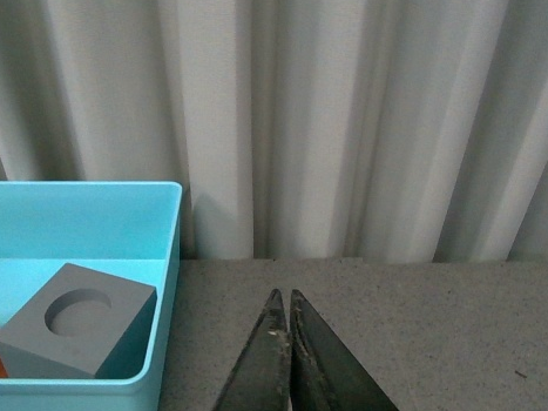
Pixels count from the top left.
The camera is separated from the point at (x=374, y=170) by 53.3 centimetres.
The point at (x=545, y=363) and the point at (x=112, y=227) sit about 43.8 centimetres from each other.
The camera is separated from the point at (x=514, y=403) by 40.4 centimetres.
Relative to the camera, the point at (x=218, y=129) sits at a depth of 44.9 centimetres.
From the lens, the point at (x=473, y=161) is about 52.5 centimetres away.
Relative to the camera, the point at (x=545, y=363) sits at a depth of 44.0 centimetres.
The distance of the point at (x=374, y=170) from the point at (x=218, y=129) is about 18.9 centimetres.
